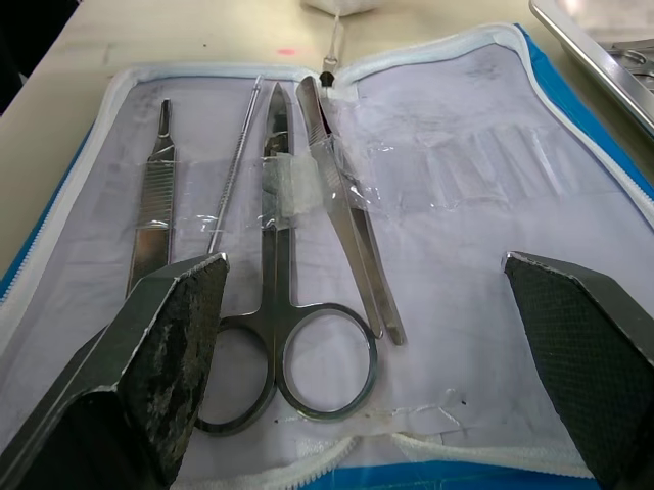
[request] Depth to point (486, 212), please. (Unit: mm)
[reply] 117
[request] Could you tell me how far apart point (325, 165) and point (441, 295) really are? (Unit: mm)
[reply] 56
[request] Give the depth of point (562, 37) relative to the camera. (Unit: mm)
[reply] 178
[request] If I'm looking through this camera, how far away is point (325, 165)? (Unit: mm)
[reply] 130
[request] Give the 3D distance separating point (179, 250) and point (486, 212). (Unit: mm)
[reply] 89
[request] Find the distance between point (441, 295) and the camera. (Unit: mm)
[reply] 102
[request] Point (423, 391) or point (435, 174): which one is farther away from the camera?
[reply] point (435, 174)
